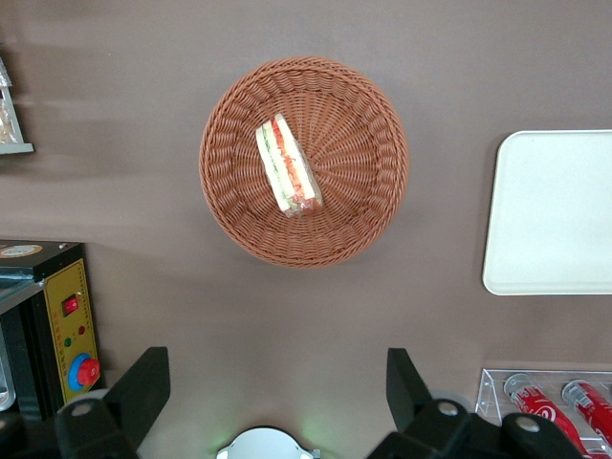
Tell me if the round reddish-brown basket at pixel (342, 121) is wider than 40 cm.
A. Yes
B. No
B
